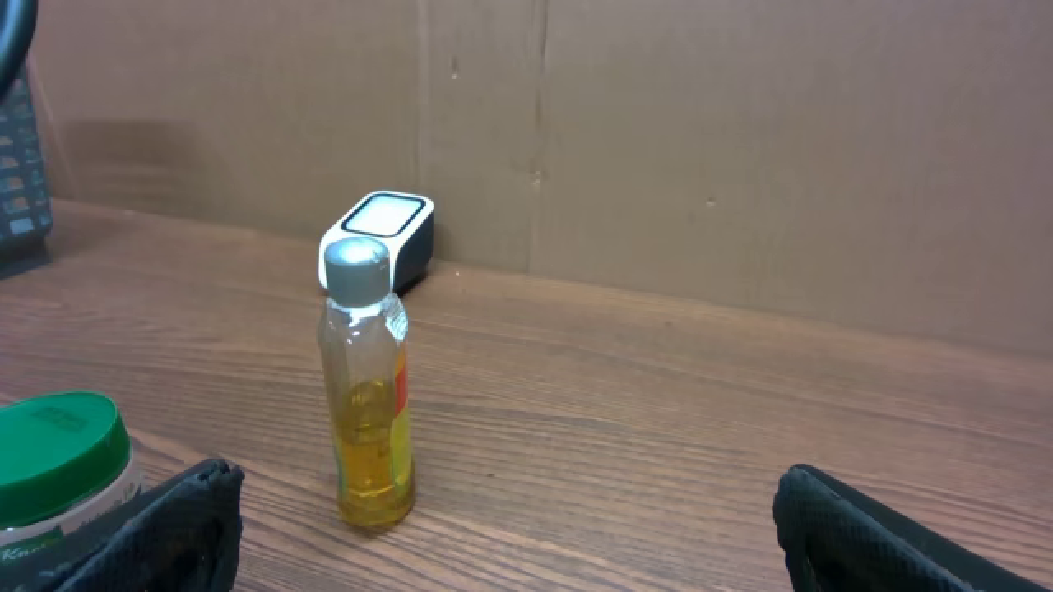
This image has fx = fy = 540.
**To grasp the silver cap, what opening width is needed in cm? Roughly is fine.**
3

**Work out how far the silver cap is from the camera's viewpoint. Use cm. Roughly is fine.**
25

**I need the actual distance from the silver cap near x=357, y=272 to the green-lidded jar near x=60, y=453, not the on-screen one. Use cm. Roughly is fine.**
15

